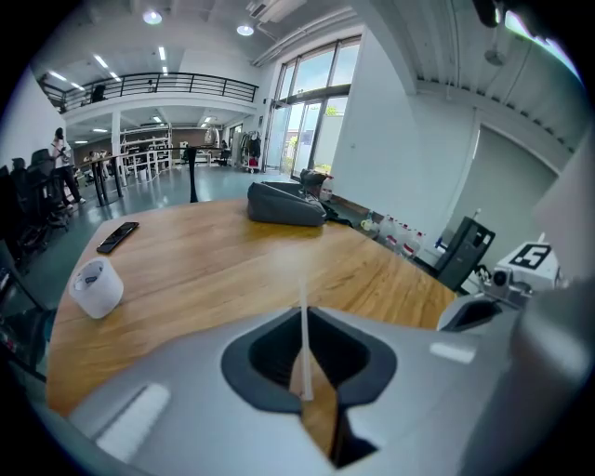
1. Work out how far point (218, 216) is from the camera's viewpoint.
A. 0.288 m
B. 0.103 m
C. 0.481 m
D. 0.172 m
C.
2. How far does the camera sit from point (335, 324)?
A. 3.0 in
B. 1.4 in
A.
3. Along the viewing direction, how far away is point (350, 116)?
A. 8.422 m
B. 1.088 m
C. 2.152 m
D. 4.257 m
C.
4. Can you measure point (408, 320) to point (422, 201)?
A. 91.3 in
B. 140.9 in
A.
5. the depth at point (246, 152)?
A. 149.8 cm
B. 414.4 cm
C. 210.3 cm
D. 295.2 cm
B.
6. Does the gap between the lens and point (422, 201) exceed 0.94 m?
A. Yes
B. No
A.
